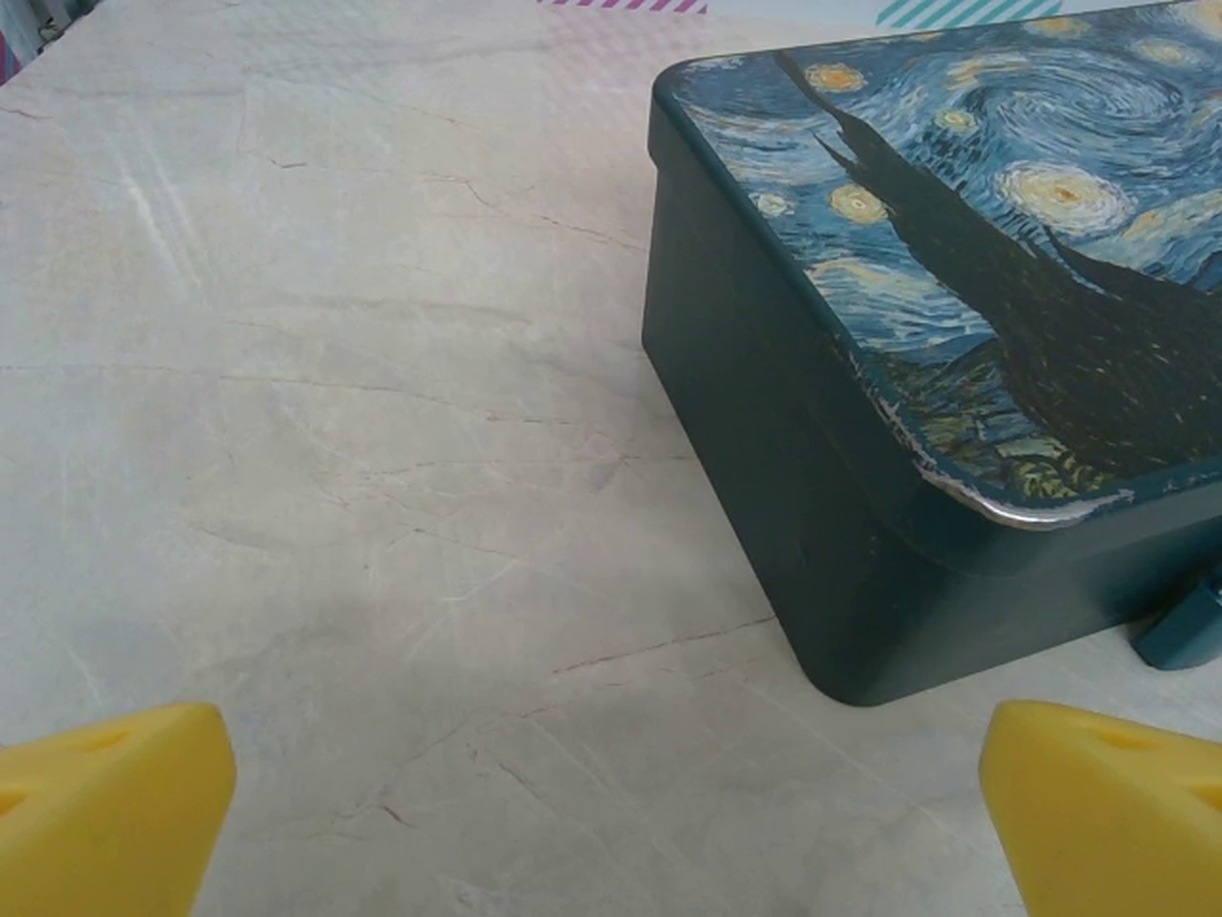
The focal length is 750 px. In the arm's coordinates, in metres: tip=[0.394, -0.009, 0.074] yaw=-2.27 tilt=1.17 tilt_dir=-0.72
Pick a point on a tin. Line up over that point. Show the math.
Tin: at (917, 362)
Going straight down, the gripper lands at: (589, 857)
Error right in the picture ≈ 0.046 m
Error up in the picture ≈ 0.049 m
Picture right, in the arm's axes = (cos(yaw), sin(yaw)) = (cos(-2.27), sin(-2.27)) = (-0.644, -0.765)
Picture up, in the arm's axes = (-sin(yaw), cos(yaw)) = (0.765, -0.644)
Move = error right × picture right + error up × picture up = 0.046 × (-0.644, -0.765) + 0.049 × (0.765, -0.644) = (0.008, -0.067) m
New position = tip + move = (0.394, -0.009) + (0.008, -0.067) = (0.402, -0.076) m
Length of the move = √(0.008² + (-0.067)²) = 0.067 m
Already lined up (within 0.02 m)? 0.067 ≥ 0.02, so no
